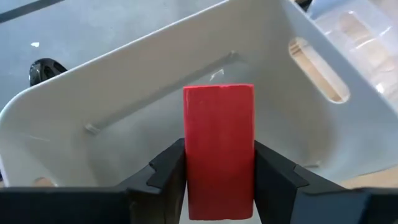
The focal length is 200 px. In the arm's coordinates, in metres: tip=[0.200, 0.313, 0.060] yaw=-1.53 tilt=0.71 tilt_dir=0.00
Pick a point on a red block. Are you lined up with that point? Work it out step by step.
Red block: at (218, 143)
Going straight down, the gripper lands at: (219, 148)
Offset right in the image: about -0.002 m
Offset up in the image: about -0.003 m
Image right, in the arm's axes = (cos(yaw), sin(yaw)) = (cos(-1.53), sin(-1.53)) = (0.041, -0.999)
Image up, in the arm's axes = (-sin(yaw), cos(yaw)) = (0.999, 0.041)
Move = offset right * image right + offset up * image up = -0.002 * (0.041, -0.999) + (-0.003) * (0.999, 0.041) = (-0.003, 0.002) m
Target = tip + move = (0.200, 0.313) + (-0.003, 0.002) = (0.197, 0.315) m
Distance to move = sqrt((-0.003)^2 + 0.002^2) = 0.004 m
Lined up (within 0.02 m)? 0.004 < 0.02, so yes
